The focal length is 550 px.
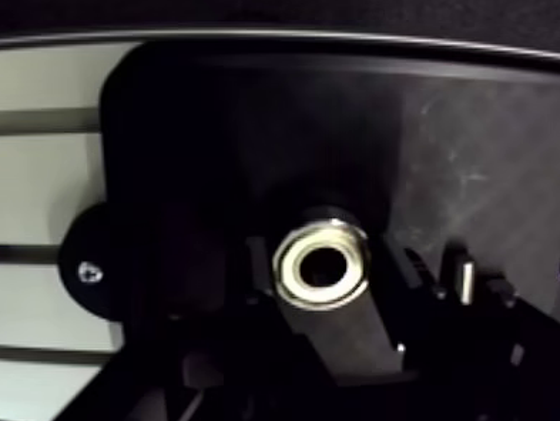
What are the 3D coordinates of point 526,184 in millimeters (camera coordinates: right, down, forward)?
(90, -9, 184)

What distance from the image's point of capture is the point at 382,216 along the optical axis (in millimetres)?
184

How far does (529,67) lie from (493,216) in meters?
0.057

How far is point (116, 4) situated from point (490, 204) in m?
0.142

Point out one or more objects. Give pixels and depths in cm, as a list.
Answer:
- bearing (321, 264): 18.0 cm
- short pin (466, 271): 18.8 cm
- black tray (238, 129): 16.5 cm

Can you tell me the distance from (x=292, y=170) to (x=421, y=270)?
0.166ft

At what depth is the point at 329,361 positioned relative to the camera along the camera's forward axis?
0.700 feet

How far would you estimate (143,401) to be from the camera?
0.101 metres

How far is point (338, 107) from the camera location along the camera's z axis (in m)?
0.165

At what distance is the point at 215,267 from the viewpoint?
18.6 centimetres

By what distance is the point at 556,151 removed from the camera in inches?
7.04

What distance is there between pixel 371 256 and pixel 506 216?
0.186 ft

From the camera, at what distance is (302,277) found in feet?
0.588

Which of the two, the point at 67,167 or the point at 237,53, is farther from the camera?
the point at 67,167

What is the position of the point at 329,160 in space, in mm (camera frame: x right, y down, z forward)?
(16, -16, 172)

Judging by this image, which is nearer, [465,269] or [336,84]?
[336,84]

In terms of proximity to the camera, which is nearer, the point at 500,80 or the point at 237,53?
the point at 237,53

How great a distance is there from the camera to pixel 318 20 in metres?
0.162
